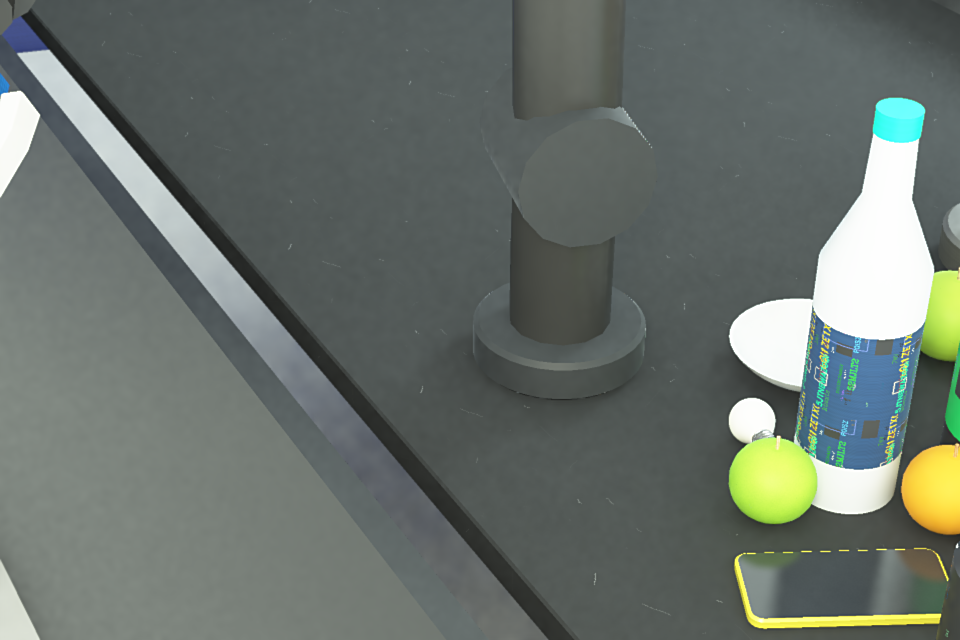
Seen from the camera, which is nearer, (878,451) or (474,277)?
(878,451)

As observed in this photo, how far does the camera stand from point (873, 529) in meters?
1.20

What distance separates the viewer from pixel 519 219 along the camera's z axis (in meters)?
1.29

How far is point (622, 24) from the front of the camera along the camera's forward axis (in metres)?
1.21

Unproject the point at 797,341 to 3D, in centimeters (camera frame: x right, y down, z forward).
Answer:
(26.0, 1.8, 139.0)

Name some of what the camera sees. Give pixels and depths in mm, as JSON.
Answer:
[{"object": "bottle", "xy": [867, 326], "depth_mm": 1126}]

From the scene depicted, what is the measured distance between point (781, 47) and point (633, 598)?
36.48 inches

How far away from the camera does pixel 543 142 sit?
1.21 m

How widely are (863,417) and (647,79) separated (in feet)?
2.40

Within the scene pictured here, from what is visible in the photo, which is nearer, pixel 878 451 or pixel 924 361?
pixel 878 451

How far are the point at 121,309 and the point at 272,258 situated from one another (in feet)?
0.60

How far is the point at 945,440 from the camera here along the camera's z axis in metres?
1.24

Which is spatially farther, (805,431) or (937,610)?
(805,431)

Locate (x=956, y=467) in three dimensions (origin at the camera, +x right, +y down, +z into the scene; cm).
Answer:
(32.7, 10.1, 116.5)

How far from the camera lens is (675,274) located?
148.4 centimetres

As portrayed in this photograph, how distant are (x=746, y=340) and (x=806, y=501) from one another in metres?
0.23

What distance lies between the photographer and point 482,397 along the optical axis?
1.33m

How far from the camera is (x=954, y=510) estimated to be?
3.806 ft
